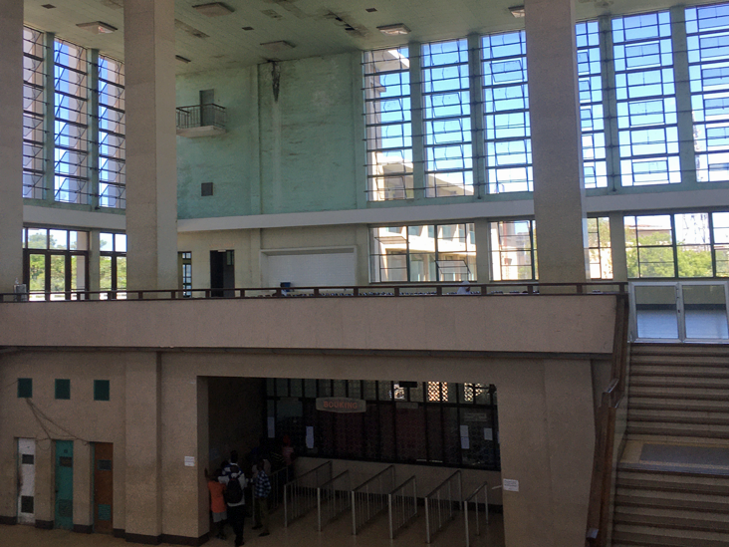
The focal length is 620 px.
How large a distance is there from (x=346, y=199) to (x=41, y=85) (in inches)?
442

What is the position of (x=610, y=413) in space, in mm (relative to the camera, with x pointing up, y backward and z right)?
(-1521, -6890, 2663)

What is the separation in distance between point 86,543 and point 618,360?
418 inches

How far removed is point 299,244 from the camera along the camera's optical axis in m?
22.6

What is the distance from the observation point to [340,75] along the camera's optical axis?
74.0 feet

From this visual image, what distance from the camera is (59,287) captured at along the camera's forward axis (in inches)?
859

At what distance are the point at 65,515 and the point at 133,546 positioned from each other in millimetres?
2031

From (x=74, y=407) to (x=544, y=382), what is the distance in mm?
9540

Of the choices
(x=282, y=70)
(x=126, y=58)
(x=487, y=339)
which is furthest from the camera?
(x=282, y=70)

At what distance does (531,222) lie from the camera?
20477mm

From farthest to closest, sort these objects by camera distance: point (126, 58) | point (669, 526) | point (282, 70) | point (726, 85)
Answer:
point (282, 70)
point (726, 85)
point (126, 58)
point (669, 526)

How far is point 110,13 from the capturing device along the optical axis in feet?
62.7

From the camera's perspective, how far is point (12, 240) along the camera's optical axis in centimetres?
1448

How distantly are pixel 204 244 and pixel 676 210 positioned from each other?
16.2m

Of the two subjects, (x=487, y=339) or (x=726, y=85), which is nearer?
(x=487, y=339)

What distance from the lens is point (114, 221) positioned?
22946 mm

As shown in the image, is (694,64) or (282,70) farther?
(282,70)

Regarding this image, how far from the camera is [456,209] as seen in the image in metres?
20.5

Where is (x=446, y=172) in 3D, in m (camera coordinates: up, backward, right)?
(3.47, -21.66, 2.82)

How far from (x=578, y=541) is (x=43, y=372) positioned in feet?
36.1

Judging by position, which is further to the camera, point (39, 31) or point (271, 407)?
point (39, 31)

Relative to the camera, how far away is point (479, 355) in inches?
414

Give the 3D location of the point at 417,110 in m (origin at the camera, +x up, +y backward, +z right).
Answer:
(5.71, -21.91, 1.85)
